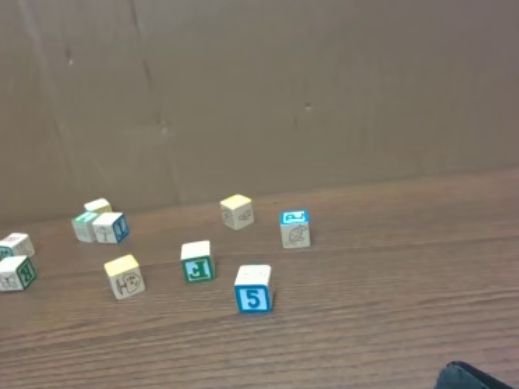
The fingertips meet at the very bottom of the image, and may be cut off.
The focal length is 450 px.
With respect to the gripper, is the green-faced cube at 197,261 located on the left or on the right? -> left
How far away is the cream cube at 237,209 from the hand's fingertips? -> about 44.9 centimeters
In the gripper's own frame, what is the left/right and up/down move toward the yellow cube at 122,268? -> left: 10.0 centimeters, down: 16.5 centimeters
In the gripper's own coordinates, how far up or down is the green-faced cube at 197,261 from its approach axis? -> down: 15.7 centimeters
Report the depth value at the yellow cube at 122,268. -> about 45.6 centimeters
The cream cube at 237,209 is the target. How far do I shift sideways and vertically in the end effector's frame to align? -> right: 1.9 centimeters, down: 14.6 centimeters
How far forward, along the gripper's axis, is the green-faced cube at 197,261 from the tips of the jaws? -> about 32.2 centimeters
